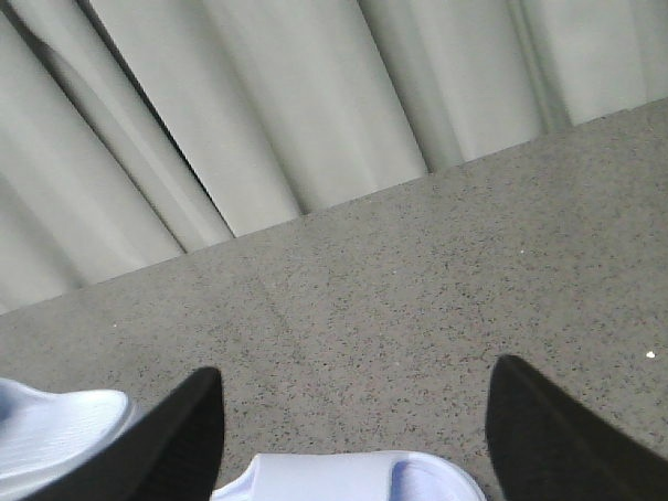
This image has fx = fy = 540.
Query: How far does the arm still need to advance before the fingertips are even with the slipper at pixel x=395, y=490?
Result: Around 13.8 centimeters forward.
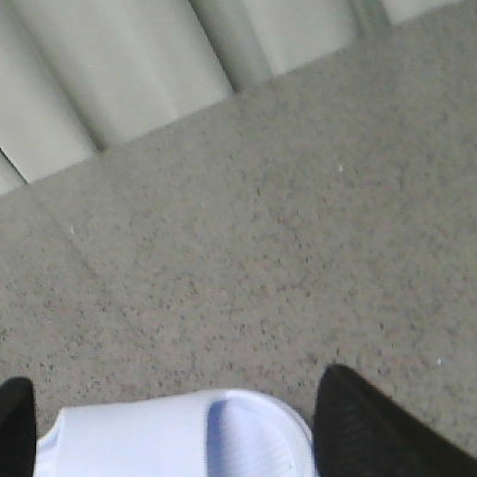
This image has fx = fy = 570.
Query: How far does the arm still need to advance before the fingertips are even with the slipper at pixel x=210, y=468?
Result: Around 13.0 centimeters forward.
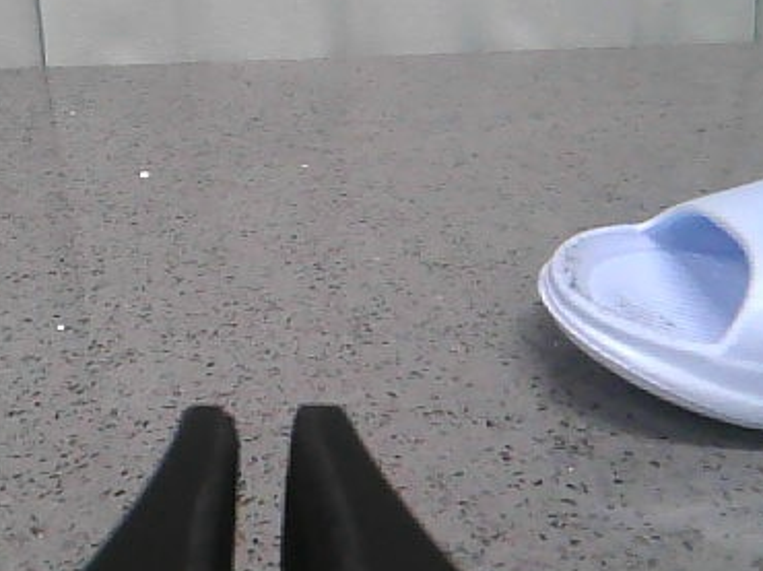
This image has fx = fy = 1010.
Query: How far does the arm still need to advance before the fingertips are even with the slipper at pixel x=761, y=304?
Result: Around 13.0 centimeters forward.
